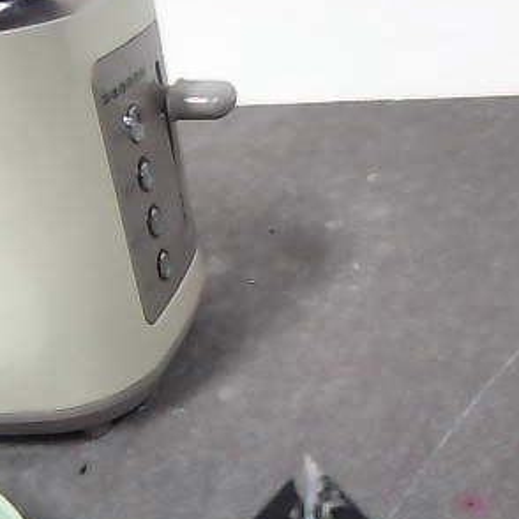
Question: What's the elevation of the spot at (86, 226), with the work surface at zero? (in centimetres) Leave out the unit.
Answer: 10.0

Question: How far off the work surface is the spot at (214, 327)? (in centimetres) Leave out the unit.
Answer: 0.0

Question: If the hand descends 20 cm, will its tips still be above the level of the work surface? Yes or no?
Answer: No

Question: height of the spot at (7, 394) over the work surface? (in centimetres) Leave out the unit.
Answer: 3.4

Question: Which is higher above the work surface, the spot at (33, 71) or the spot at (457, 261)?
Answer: spot at (33, 71)

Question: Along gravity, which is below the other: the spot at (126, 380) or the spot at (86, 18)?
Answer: spot at (126, 380)

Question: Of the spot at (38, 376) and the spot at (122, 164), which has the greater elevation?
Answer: spot at (122, 164)

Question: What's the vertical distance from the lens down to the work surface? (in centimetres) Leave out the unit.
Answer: 21.8

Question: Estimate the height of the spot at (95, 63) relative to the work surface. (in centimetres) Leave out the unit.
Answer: 15.4

